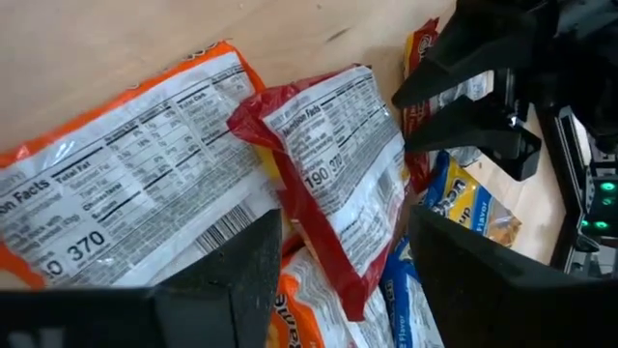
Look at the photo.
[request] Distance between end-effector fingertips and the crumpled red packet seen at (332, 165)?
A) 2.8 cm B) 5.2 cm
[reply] B
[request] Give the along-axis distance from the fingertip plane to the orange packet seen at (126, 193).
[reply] 1.8 cm
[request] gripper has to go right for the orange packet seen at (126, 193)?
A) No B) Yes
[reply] A
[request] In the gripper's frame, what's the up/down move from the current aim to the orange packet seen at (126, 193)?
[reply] Up: 0.5 cm
